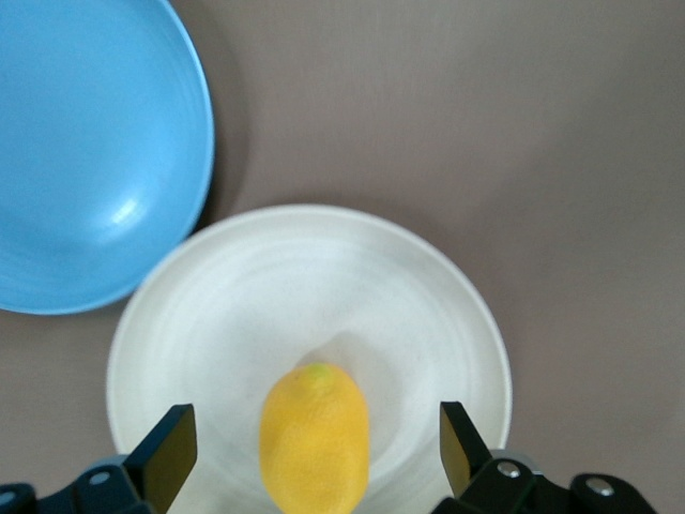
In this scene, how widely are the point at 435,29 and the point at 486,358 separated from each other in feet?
0.608

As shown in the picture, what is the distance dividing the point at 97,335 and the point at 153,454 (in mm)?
178

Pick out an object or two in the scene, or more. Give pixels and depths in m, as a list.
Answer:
- plate (321,278): 0.241 m
- lemon (316,435): 0.199 m

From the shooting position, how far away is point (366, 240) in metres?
0.229

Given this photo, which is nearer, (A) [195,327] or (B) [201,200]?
(B) [201,200]

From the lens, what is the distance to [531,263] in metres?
0.248

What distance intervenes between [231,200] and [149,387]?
12.3 centimetres

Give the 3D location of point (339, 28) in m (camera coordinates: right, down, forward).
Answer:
(-0.003, -0.128, 0.228)

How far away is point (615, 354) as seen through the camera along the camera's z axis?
25.3 cm

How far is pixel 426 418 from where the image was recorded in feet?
0.832

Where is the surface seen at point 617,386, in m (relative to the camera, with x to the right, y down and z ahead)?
(0.169, 0.079, 0.255)

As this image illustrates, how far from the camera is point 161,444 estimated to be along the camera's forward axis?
121 mm

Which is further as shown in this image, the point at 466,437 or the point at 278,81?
the point at 278,81

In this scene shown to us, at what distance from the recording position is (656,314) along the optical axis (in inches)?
9.70

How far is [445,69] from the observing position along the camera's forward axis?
0.758 ft

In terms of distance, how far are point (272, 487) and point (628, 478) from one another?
231mm

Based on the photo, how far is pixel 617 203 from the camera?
0.241m
